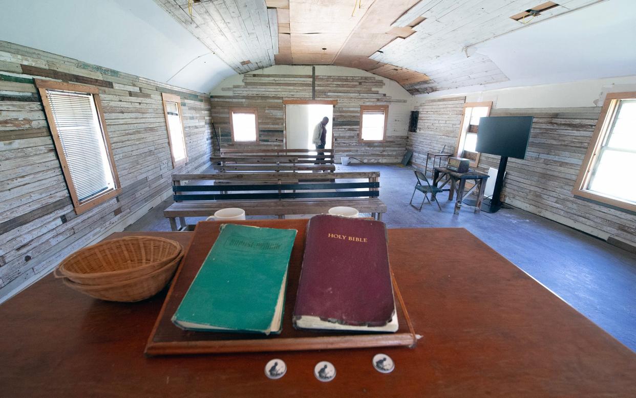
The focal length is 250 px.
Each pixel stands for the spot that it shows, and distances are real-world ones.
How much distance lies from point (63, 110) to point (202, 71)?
13.1ft

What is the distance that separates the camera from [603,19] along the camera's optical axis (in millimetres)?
2715

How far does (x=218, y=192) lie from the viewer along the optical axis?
5.03 meters

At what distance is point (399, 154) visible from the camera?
9484 mm

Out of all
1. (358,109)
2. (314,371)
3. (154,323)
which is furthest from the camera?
(358,109)

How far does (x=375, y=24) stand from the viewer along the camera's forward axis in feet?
14.1

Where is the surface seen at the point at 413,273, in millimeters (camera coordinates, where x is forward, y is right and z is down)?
(842, 327, 257)

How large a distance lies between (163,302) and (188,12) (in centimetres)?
404

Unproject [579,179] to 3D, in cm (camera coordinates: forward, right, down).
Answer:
(392, 418, -31)

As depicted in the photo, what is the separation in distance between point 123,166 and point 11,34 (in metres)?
1.89

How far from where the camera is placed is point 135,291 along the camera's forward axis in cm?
66

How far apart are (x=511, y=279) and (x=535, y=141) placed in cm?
529

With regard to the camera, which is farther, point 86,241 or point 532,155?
point 532,155

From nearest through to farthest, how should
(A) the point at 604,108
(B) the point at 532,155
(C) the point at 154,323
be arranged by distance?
(C) the point at 154,323 < (A) the point at 604,108 < (B) the point at 532,155

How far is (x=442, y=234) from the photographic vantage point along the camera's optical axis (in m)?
1.11

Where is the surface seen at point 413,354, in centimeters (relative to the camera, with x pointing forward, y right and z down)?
(55, 21, 35)

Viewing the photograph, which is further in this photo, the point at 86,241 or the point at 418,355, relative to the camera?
the point at 86,241

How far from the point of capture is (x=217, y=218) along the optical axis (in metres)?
1.09

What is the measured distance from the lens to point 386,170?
27.1ft

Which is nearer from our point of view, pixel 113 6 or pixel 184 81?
pixel 113 6

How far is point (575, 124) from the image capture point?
3.97m

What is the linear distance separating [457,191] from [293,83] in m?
6.30

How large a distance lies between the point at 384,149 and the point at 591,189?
6.01 meters
